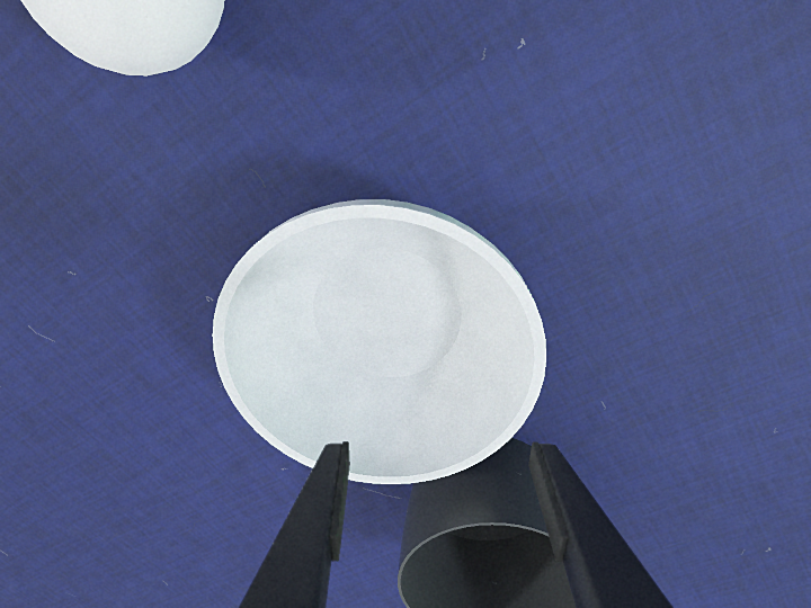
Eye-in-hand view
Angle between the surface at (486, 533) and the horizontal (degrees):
0
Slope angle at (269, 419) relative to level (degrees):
83
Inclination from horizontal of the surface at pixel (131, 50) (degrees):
50
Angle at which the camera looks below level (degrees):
61
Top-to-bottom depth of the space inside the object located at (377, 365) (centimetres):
3.6
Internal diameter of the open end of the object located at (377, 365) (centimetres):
11.5
